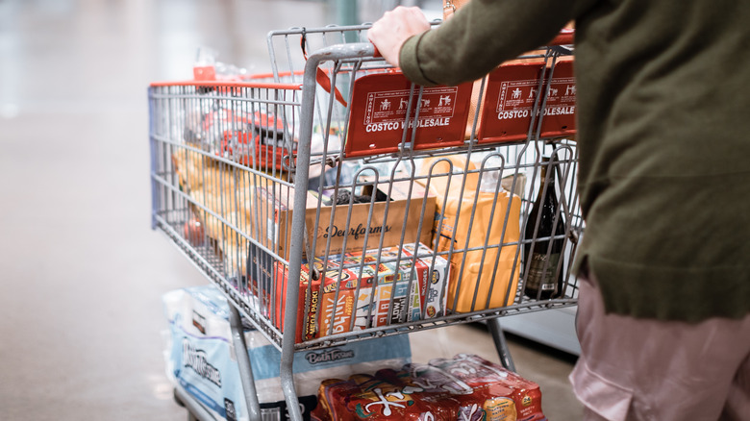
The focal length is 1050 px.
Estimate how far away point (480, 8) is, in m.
1.615
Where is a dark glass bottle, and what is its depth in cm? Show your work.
Pixel: (542, 246)
Opposite edges: (542, 299), (548, 158)
Apparent span = sqrt((548 - 542)^2 + (299 - 158)^2) = 141 px
Actual span: about 30.6 cm
Depth = focal length * actual span / apparent span = 1050 * 30.6 / 141 = 227.9 cm
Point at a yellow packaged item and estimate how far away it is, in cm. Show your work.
Pixel: (475, 235)
Opposite edges: (456, 156), (492, 308)
Apparent span = sqrt((492 - 456)^2 + (308 - 156)^2) = 156 px
Actual span: about 31.9 cm
Depth = focal length * actual span / apparent span = 1050 * 31.9 / 156 = 214.7 cm
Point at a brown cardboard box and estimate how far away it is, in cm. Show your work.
Pixel: (347, 220)
Opposite edges: (259, 224), (434, 216)
Apparent span = sqrt((434 - 259)^2 + (224 - 216)^2) = 175 px
Actual span: about 34.5 cm
Depth = focal length * actual span / apparent span = 1050 * 34.5 / 175 = 207.0 cm
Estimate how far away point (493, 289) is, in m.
2.162
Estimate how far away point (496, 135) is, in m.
2.030
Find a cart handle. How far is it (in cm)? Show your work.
Pixel: (557, 40)
Opposite edges: (372, 52), (574, 37)
Apparent span = sqrt((574 - 372)^2 + (52 - 37)^2) = 203 px
Actual span: about 36.6 cm
Depth = focal length * actual span / apparent span = 1050 * 36.6 / 203 = 189.3 cm
